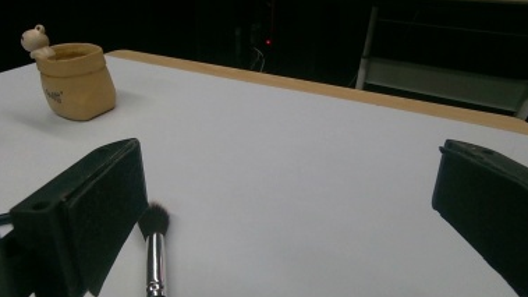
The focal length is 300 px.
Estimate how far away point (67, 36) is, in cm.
121.6
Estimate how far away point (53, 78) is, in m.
0.342
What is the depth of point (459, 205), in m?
0.083
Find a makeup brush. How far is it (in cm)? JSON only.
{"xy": [152, 222], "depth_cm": 21.3}
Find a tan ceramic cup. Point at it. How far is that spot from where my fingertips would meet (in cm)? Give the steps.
Where the fingertips would meet: at (287, 159), depth ≈ 11.2 cm
Tan ceramic cup: at (77, 82), depth ≈ 34.8 cm
Ahead = object depth − fingertip depth = 34.8 − 11.2 = 23.6 cm
Right of the fingertips ≈ -22.5 cm
Down from the fingertips ≈ -7.5 cm
Total distance = √(ahead² + right² + down²) = √(23.6² + (-22.5)² + (-7.5)²) = 33.5 cm
